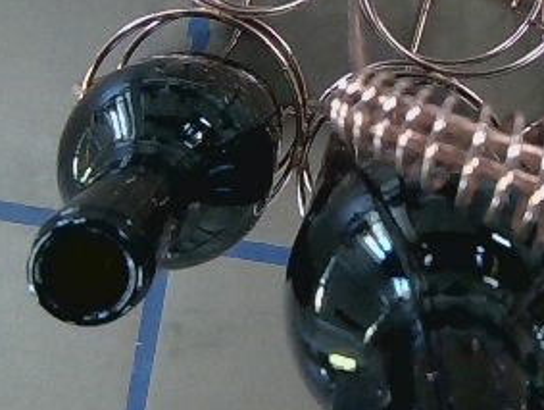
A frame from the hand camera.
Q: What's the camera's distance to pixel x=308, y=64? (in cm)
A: 45.0
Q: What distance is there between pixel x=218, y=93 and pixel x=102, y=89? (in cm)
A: 4.0
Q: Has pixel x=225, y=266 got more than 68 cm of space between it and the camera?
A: no
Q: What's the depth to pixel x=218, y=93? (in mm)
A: 294
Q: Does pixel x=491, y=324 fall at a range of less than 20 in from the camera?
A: yes
